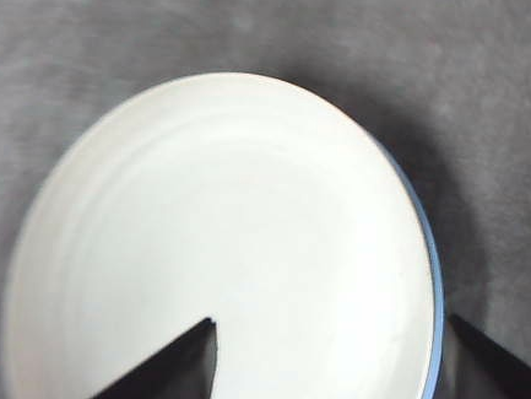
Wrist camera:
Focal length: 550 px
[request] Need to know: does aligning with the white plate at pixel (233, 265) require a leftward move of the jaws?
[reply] Yes.
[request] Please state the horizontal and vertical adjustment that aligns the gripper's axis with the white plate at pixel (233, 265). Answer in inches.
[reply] Left: 1.8 inches / down: 1.9 inches.
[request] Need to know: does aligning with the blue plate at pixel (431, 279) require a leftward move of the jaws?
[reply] No.
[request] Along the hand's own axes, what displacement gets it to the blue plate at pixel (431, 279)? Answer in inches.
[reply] Right: 1.4 inches / down: 1.0 inches / forward: 2.7 inches.
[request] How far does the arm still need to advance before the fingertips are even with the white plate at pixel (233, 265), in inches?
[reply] ~4.9 inches.
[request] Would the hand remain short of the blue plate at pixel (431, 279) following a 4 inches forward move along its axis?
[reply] No.
